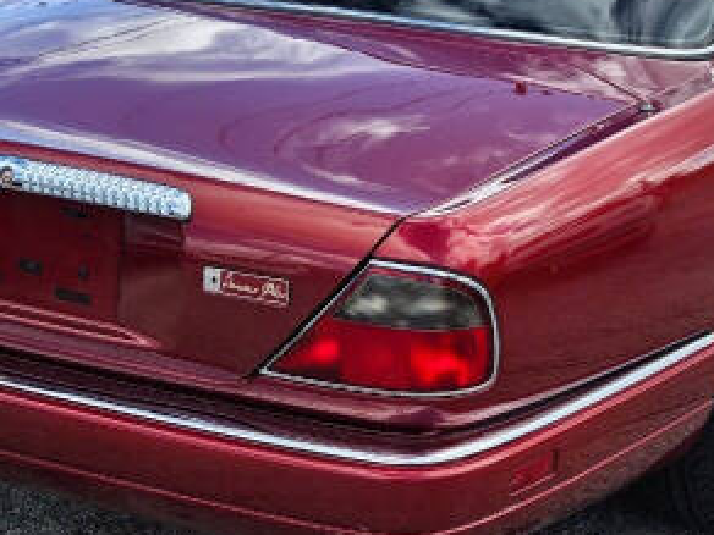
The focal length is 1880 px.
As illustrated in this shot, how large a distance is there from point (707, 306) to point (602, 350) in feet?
1.17

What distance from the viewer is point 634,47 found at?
11.7ft

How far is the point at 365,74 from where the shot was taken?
3.36 metres

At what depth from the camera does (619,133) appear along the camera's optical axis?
3.18m

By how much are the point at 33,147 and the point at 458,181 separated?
27.4 inches

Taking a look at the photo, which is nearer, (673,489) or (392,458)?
(392,458)

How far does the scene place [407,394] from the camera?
2.84 meters

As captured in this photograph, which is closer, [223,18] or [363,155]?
[363,155]

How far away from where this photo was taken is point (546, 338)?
2.96m

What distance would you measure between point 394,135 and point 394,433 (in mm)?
511

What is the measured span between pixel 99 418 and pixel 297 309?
39 cm

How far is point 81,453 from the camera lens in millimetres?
3028

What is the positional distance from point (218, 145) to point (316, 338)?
38 centimetres

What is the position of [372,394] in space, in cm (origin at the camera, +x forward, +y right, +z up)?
(286, 2, -19)

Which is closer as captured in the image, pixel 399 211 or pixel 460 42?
pixel 399 211

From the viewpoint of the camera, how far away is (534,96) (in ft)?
10.8

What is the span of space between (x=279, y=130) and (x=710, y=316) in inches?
34.9

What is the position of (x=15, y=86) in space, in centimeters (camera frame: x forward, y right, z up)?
(331, -60, 32)

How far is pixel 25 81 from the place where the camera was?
3.33m

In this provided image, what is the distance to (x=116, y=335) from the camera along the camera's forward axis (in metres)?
3.05

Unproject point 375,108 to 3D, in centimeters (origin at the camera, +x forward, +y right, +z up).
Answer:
(318, 3, 27)
